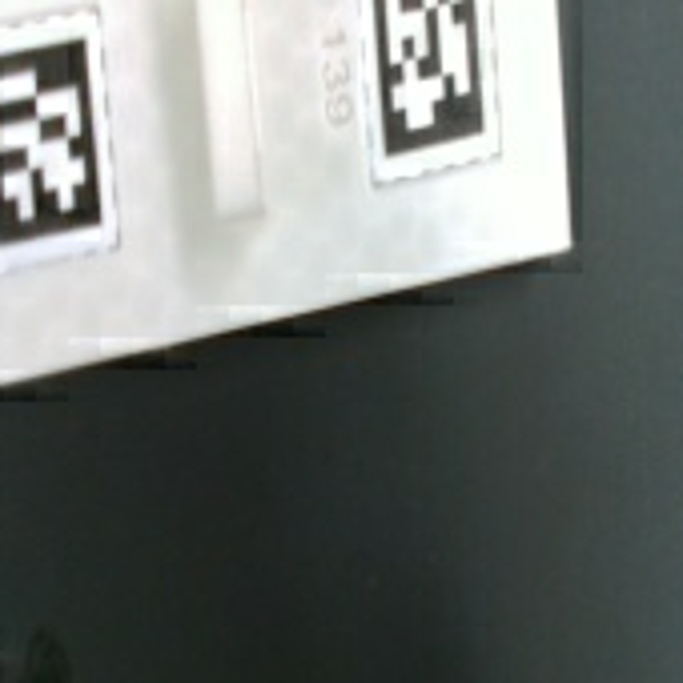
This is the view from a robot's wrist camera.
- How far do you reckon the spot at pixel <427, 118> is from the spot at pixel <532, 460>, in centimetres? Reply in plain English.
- The spot at pixel <427, 118> and the spot at pixel <532, 460> sit about 5 cm from each other.
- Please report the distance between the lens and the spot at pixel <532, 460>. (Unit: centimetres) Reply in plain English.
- From the viewpoint of this photo, the spot at pixel <532, 460> is 14 cm away.
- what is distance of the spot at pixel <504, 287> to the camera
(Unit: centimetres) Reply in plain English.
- In this image, the depth of the spot at pixel <504, 287> is roughly 14 cm.
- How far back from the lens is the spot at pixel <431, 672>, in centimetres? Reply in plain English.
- From where the picture was taken, the spot at pixel <431, 672> is about 14 cm away.
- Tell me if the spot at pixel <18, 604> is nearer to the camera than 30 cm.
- Yes.
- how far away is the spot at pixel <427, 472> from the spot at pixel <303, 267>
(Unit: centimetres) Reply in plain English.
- The actual distance between the spot at pixel <303, 267> and the spot at pixel <427, 472> is close to 4 cm.
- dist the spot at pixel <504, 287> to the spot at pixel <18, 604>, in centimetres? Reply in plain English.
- The vector from the spot at pixel <504, 287> to the spot at pixel <18, 604> has a length of 11 cm.
